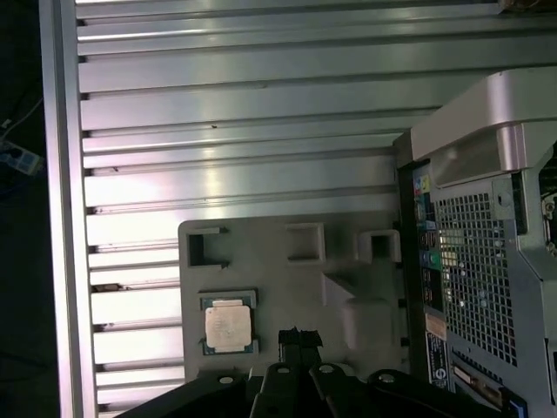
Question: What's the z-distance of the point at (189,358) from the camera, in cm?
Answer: About 33.9 cm.

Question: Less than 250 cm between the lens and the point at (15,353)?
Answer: Yes.

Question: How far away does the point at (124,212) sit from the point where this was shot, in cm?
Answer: About 35.2 cm.

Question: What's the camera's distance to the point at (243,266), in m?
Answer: About 0.345 m.

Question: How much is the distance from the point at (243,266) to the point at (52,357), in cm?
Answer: About 114.6 cm.

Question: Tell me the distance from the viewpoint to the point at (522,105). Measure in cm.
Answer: About 19.1 cm.

